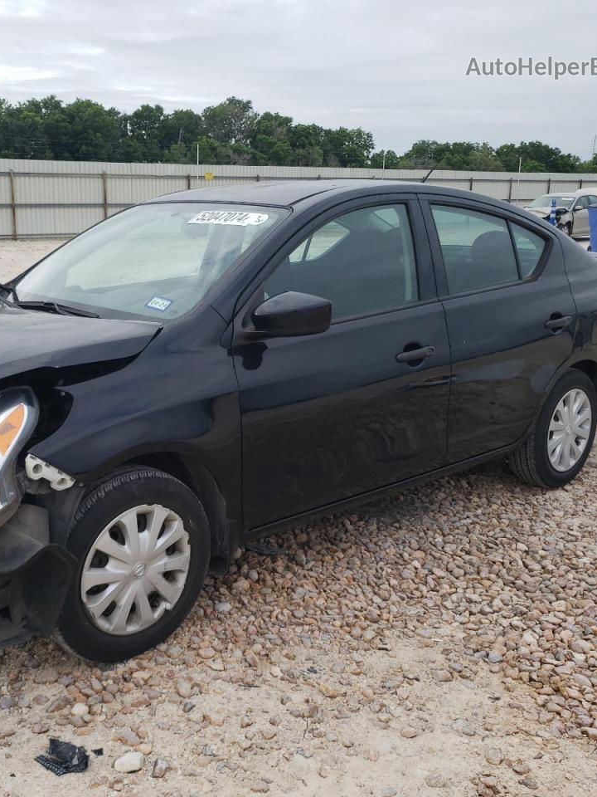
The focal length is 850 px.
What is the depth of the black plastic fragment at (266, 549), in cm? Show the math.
Endpoints: (246, 548), (288, 552)
Actual span: about 20.9 cm
Span in pixels = sqrt((288 - 246)^2 + (552 - 548)^2) = 42 px
Distance = focal length * actual span / span in pixels = 850 * 20.9 / 42 = 423.0 cm
